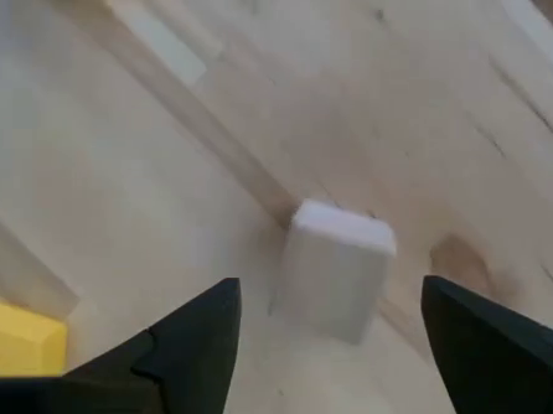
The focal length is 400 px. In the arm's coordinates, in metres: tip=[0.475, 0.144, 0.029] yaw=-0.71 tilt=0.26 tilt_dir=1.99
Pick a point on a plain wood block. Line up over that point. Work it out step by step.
Plain wood block: pixel (341, 242)
Going straight down, the gripper lands at: (340, 279)
Error right in the image ≈ 0.000 m
Error up in the image ≈ 0.011 m
Image right, in the arm's axes = (cos(yaw), sin(yaw)) = (cos(-0.71), sin(-0.71)) = (0.758, -0.652)
Image up, in the arm's axes = (-sin(yaw), cos(yaw)) = (0.652, 0.758)
Move = error right × image right + error up × image up = 0.000 × (0.758, -0.652) + 0.011 × (0.652, 0.758) = (0.007, 0.008) m
New position = tip + move = (0.475, 0.144) + (0.007, 0.008) = (0.482, 0.152) m
Distance to move = √(0.007² + 0.008²) = 0.011 m
Lined up before the move (within 0.02 m)? 0.011 < 0.02, so yes
